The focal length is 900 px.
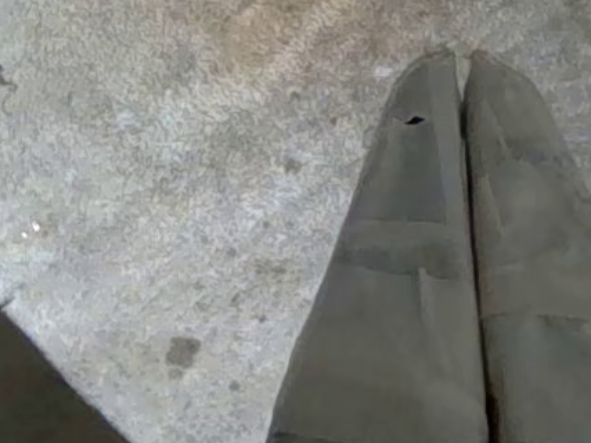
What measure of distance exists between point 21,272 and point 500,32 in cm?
30.8

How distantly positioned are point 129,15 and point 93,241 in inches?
5.30

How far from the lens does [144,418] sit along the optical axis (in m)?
0.57

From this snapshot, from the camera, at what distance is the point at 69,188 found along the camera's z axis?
20.43 inches

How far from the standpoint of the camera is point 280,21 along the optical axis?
46.5cm

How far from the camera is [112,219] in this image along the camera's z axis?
52.2 cm

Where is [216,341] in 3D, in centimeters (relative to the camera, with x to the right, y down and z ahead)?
(-4.5, 6.9, 54.3)

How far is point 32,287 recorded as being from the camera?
0.55 metres

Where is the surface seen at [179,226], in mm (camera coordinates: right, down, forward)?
(-64, 2, 518)

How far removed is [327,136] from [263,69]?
50 mm

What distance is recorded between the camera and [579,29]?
444mm

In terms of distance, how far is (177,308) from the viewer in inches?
21.16

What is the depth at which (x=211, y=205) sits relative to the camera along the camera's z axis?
1.674ft

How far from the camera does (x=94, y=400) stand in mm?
570

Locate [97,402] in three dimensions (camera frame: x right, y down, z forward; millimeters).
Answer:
(-118, 108, 570)
